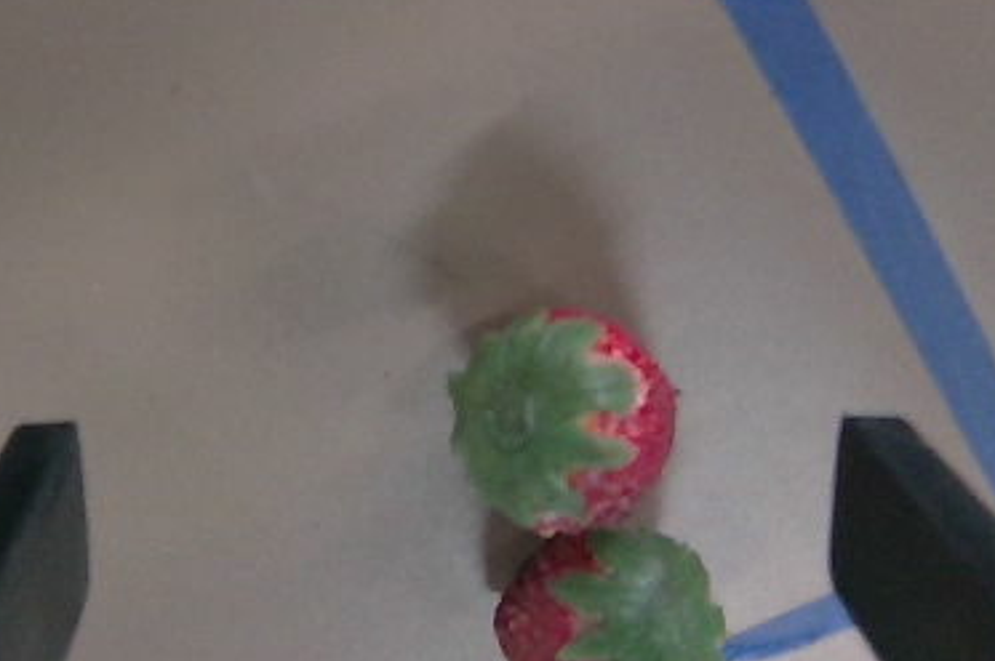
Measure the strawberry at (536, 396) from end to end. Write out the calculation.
Real size ≈ 3.0 cm
Opposite edges: (482, 341), (638, 498)
Size in the image = √((638 - 482)² + (498 - 341)²) = 221 px
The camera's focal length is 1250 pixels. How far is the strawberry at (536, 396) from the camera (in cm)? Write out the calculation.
Distance = focal length · real size / size in the image = 1250 · 3.0 / 221 = 17.0 cm
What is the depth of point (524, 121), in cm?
17.4
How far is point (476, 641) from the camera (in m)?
0.22
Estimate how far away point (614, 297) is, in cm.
18.9
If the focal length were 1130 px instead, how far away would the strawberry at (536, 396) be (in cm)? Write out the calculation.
Distance = focal length · real size / size in the image = 1130 · 3.0 / 221 = 15.3 cm
